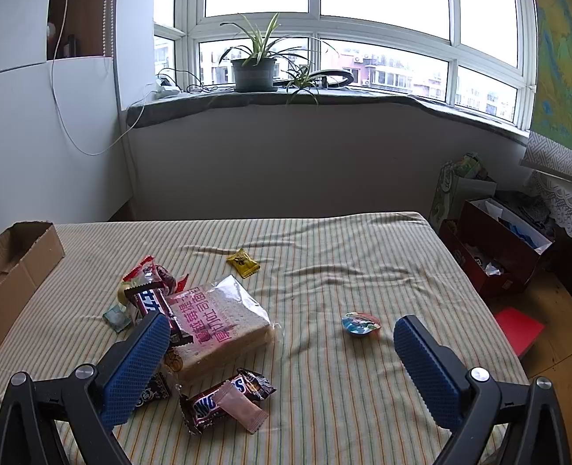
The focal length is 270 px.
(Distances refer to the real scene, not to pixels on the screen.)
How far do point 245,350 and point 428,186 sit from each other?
34.03 inches

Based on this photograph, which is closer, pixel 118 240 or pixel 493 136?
pixel 118 240

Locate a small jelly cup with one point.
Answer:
(360,325)

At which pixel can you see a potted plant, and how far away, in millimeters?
(254, 70), 731 millimeters

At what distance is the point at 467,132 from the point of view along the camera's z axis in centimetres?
73.5

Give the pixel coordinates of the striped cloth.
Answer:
(344, 421)

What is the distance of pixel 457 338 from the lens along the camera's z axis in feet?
0.780

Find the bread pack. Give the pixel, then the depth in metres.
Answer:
(221, 329), 0.228 metres

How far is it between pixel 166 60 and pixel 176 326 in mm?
1437

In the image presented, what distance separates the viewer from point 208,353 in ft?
0.681

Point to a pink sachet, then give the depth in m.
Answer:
[243, 408], 0.179 m

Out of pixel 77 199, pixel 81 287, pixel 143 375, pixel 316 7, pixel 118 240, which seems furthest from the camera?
pixel 316 7

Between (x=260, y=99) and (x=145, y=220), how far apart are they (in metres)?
0.606

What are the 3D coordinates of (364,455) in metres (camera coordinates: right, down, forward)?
(0.064, 0.175, 0.152)

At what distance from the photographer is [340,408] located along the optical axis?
192mm

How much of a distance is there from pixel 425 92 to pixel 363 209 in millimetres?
1102

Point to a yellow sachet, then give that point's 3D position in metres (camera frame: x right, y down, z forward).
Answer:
(243,263), at (-0.055, 0.040, 0.352)

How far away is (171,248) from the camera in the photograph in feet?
1.263

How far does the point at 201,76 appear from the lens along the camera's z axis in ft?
4.348

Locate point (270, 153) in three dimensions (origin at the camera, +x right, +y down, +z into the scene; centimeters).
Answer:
(-4.7, -23.9, 79.2)

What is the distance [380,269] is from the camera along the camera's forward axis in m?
0.350

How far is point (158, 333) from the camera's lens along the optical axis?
0.098 meters

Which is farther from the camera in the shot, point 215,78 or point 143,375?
point 215,78
